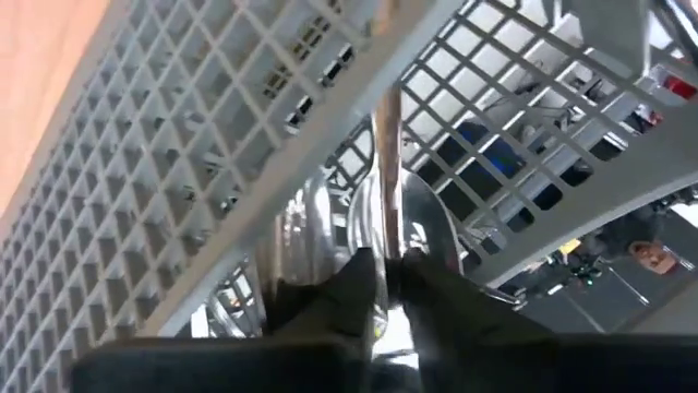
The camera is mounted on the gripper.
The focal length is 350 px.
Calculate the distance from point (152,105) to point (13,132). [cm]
9.8 cm
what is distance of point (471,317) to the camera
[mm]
63 mm
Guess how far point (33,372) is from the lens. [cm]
12.2 cm
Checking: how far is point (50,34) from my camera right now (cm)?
13.3 cm
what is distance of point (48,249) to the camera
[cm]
13.3 cm
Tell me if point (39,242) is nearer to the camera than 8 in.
yes
